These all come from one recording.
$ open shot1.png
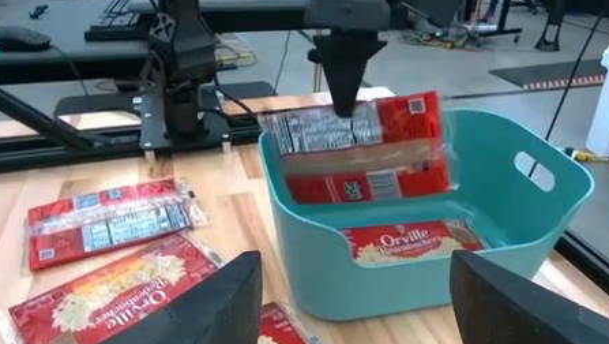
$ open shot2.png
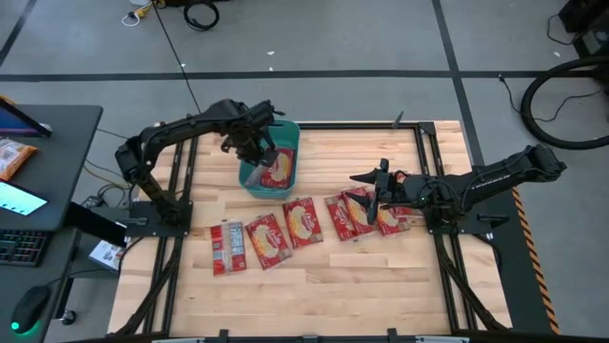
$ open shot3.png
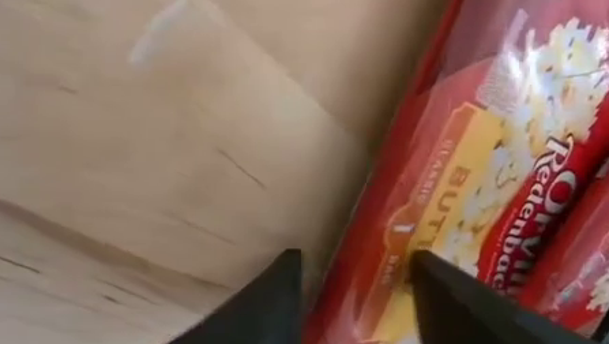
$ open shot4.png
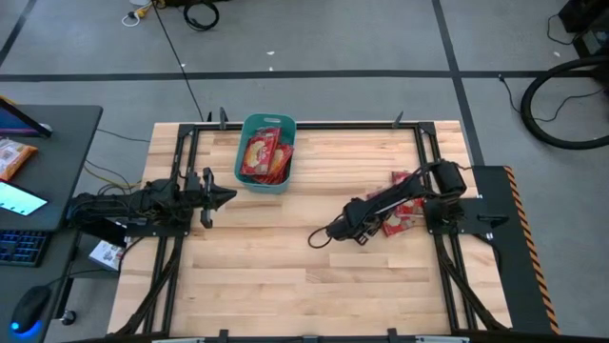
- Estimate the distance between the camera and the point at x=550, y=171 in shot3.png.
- 116 mm
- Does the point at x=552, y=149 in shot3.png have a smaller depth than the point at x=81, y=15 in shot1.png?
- yes
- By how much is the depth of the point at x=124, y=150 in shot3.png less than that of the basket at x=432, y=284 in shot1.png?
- 286 mm
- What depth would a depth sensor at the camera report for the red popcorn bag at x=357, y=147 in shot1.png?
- 425 mm
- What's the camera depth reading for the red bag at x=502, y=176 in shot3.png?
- 106 mm
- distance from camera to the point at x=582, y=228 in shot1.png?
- 1817 mm
